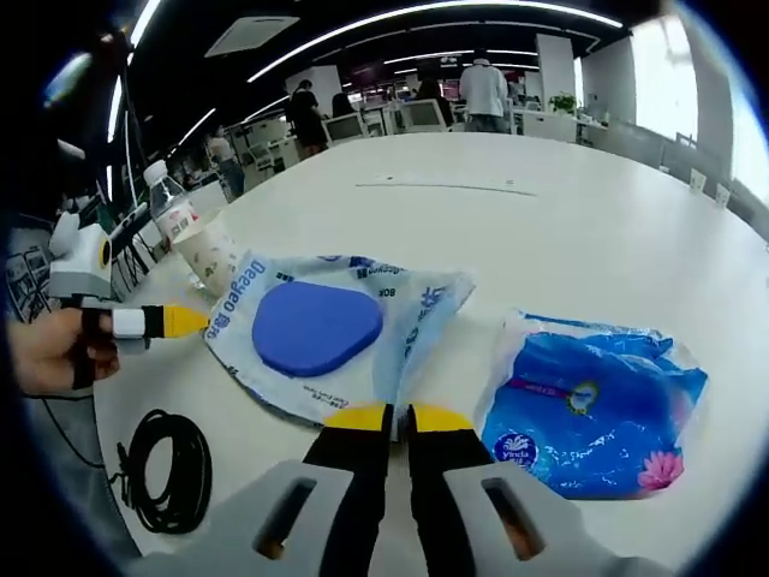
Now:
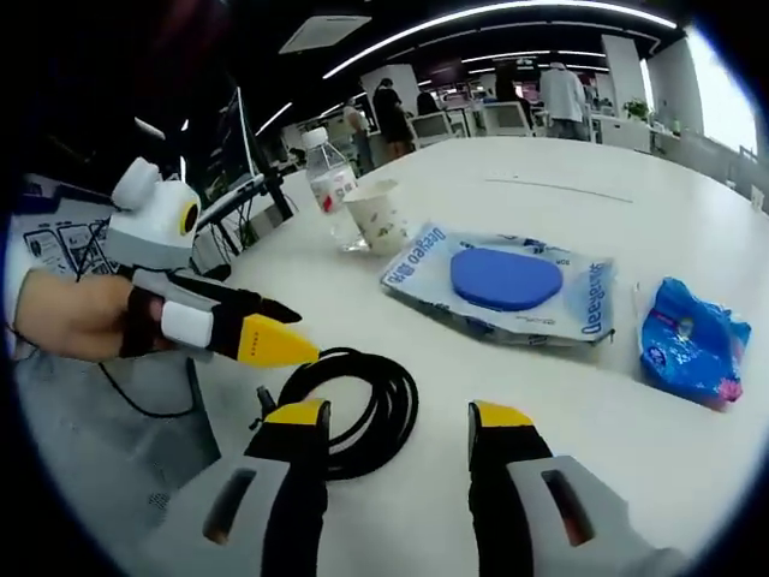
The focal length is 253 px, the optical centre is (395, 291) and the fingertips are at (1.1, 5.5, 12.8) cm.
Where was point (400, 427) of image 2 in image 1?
[198, 495]
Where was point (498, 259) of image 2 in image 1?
[308, 296]
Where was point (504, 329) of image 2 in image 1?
[280, 409]
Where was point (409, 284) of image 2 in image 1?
[220, 340]
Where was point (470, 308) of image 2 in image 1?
[258, 374]
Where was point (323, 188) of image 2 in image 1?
[162, 227]
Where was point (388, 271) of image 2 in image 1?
[209, 322]
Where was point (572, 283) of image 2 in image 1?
[394, 325]
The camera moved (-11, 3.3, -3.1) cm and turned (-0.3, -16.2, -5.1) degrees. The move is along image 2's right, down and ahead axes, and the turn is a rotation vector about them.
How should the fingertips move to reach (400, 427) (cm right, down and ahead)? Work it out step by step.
In image 1: (198, 495)
Lens distortion: too large to triangulate
Depth by eye ~ 13.9 cm
Right of the camera ~ 0.3 cm
Down from the camera ~ 8.3 cm
From the fingertips = (right, down, depth) - fingertips = (0.3, 8.3, 13.9) - (1.1, 5.5, 12.8) = (-0.8, 2.8, 1.1) cm
Between the fingers? no
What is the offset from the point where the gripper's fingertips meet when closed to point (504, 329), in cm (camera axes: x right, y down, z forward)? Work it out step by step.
In image 1: (280, 409)
Lens distortion: too large to triangulate
Depth by eye ~ 16.7 cm
Right of the camera ~ 7.7 cm
Down from the camera ~ 2.7 cm
From the fingertips = (right, down, depth) - fingertips = (7.7, 2.7, 16.7) - (1.1, 5.5, 12.8) = (6.6, -2.8, 3.9) cm
Between the fingers? no
